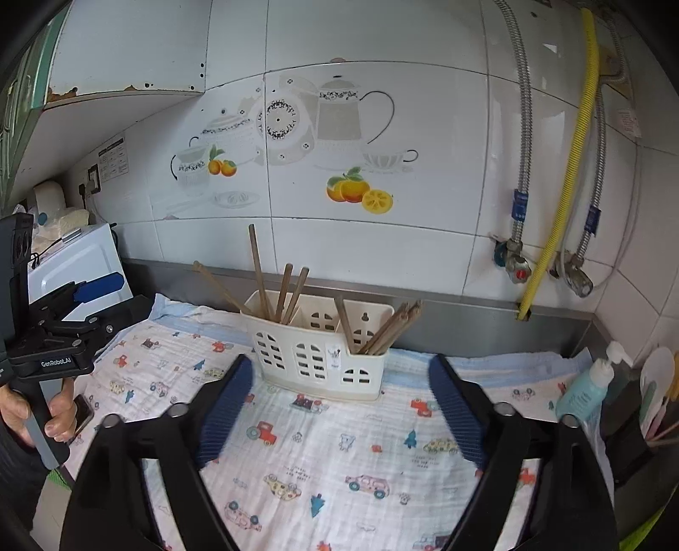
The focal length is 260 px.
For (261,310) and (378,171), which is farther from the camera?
(261,310)

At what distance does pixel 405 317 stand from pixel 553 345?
16.29 inches

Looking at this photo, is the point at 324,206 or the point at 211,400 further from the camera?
the point at 324,206

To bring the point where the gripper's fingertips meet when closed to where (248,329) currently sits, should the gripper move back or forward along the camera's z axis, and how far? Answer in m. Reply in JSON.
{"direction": "forward", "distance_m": 0.208}

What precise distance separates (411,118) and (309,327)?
333 millimetres

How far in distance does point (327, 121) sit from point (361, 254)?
0.215m

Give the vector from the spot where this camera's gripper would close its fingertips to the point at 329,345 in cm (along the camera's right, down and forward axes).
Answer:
(-1.1, 3.1, 17.6)

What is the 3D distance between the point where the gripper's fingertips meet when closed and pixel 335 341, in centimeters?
17.3

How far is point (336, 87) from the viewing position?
0.287 meters

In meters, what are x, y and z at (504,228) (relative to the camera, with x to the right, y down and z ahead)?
(0.251, -0.091, 0.330)

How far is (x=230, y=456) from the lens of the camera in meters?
0.276

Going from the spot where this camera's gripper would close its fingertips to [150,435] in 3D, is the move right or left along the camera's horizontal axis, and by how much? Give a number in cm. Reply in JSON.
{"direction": "left", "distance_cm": 6.4}

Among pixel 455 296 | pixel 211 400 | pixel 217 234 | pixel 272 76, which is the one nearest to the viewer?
pixel 211 400

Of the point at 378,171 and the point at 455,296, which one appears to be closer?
the point at 378,171

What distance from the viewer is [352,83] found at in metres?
0.280

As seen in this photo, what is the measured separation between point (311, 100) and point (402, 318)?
32.5 cm

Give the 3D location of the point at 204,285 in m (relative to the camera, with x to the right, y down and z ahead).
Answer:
(-0.286, -0.006, 0.506)

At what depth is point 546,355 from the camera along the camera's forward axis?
14.94 inches

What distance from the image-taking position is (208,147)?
14.64 inches

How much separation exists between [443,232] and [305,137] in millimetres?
249

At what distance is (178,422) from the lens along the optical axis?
0.068 meters

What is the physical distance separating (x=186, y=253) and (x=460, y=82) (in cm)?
60.3

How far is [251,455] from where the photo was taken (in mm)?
282

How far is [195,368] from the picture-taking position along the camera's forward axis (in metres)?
0.402

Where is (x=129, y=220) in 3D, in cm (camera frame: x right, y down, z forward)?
(-54.8, -17.9, 50.5)

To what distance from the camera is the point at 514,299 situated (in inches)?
14.99

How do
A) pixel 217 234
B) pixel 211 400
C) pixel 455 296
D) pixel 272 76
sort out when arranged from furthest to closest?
pixel 217 234
pixel 455 296
pixel 272 76
pixel 211 400
